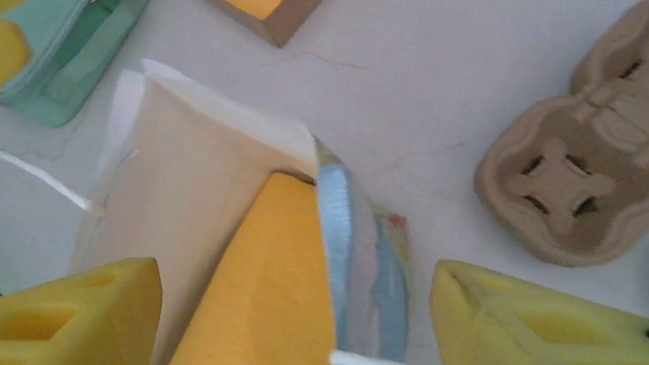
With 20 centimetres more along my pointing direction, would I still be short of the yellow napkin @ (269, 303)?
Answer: no
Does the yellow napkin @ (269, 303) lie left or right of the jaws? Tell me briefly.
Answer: Left, no doubt.
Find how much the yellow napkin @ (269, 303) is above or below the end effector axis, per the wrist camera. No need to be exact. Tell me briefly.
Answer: Looks like 16 centimetres down.
